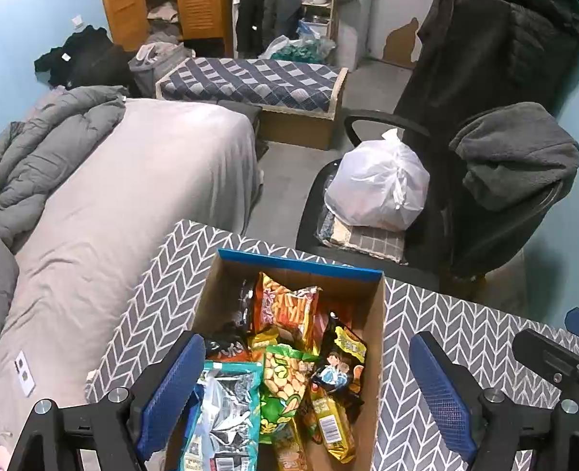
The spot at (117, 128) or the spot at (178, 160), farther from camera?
Looks like the spot at (117, 128).
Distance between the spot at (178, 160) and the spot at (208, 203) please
The distance is about 19.5 centimeters.
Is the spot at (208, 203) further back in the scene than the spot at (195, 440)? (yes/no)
yes
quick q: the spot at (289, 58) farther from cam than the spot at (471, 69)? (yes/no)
yes
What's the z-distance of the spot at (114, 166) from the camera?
Depth: 101.0 centimeters.
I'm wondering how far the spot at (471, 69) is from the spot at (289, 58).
It comes to 130.1 centimeters.
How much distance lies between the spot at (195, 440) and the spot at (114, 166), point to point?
Best guess: 109.1 centimeters.
